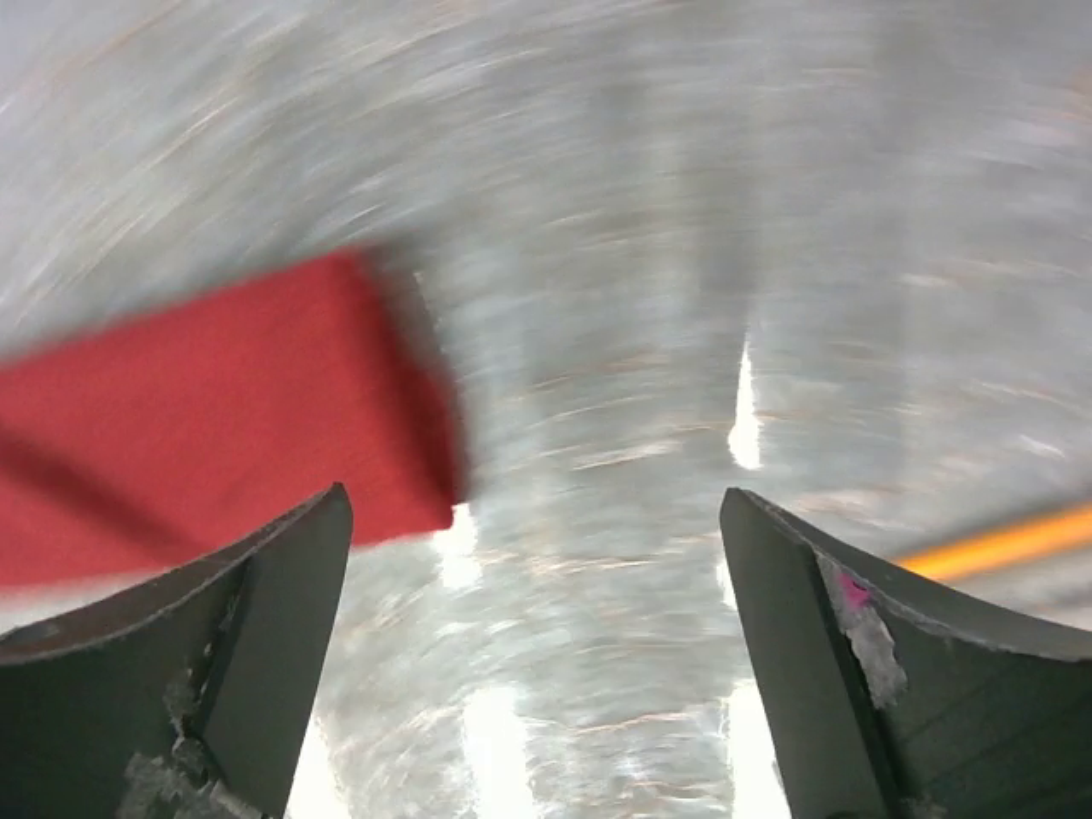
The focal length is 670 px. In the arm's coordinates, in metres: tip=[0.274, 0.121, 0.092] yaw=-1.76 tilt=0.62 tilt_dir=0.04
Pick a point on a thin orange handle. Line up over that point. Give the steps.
Thin orange handle: pixel (1060, 533)
Spot straight below the gripper: (574, 410)
Error right in the image: about 0.157 m
Error up in the image: about -0.035 m
Image right, in the arm's axes = (cos(yaw), sin(yaw)) = (cos(-1.76), sin(-1.76)) = (-0.188, -0.982)
Image up, in the arm's axes = (-sin(yaw), cos(yaw)) = (0.982, -0.188)
Move = error right * image right + error up * image up = 0.157 * (-0.188, -0.982) + (-0.035) * (0.982, -0.188) = (-0.064, -0.148) m
Goal = tip + move = (0.274, 0.121) + (-0.064, -0.148) = (0.210, -0.027) m
Distance to move = sqrt((-0.064)^2 + (-0.148)^2) = 0.161 m
Lined up to begin with (within 0.02 m)? 0.161 >= 0.02, so no
